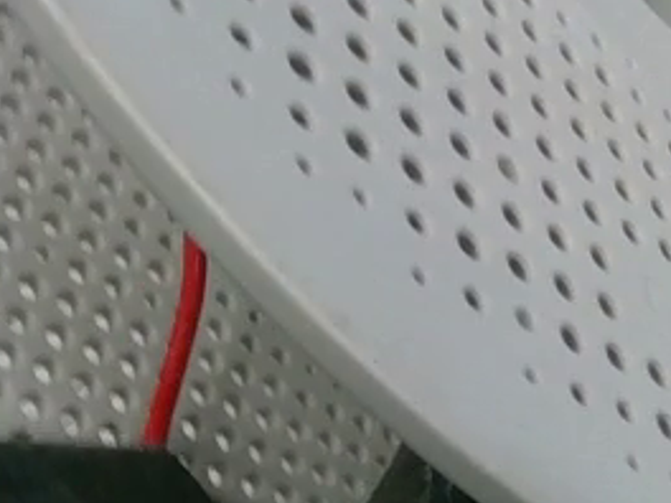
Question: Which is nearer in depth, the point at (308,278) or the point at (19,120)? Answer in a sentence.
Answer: That's the point at (308,278).

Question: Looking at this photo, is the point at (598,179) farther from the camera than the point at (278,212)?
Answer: Yes.

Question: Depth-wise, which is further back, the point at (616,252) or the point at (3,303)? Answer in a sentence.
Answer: The point at (3,303) is further away.

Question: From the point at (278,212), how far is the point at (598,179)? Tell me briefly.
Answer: Looks like 3.6 cm.

